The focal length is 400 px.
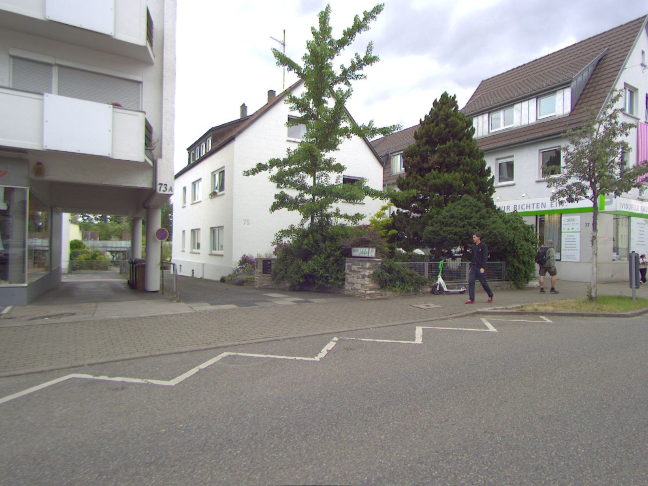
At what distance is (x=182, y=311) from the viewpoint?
8381 mm

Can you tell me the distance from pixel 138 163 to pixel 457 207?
10.6 m

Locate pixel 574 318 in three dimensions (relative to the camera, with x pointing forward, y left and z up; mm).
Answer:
(8907, -5520, -1611)

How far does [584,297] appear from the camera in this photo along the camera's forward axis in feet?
36.6

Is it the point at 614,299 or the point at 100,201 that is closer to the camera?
the point at 614,299

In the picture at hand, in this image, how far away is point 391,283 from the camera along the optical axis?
38.8 feet

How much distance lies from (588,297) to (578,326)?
3828mm

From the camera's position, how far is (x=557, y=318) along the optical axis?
8.89 meters

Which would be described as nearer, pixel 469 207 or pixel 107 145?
pixel 107 145

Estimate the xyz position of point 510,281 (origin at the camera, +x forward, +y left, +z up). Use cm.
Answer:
(1503, -697, -139)

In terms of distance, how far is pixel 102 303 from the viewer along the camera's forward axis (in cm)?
931

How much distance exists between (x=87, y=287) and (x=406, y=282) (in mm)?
10917

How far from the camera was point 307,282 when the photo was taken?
13.6 metres

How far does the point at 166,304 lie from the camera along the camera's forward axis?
925 cm

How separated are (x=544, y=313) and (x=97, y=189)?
1524 cm

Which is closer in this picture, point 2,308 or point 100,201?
point 2,308

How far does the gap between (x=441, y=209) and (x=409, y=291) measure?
3882 millimetres

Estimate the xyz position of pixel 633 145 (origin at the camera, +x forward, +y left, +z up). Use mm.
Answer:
(20421, -15517, 4706)

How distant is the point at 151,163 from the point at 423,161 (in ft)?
36.6

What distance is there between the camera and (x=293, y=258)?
13.6 metres

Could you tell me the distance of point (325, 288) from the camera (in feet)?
42.6

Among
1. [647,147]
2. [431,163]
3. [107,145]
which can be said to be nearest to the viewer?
[107,145]

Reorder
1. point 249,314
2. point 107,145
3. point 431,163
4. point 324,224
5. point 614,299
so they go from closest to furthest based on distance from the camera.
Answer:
point 249,314
point 107,145
point 614,299
point 324,224
point 431,163
